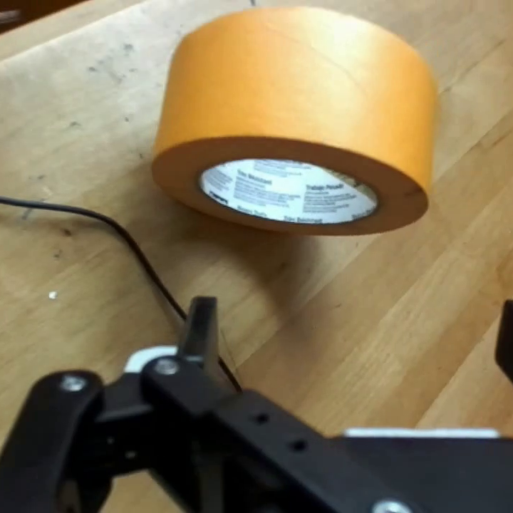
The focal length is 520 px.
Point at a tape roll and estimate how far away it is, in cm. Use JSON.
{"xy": [297, 122], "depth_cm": 16.6}
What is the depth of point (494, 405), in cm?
37.7
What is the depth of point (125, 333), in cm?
24.3
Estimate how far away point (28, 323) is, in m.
0.222
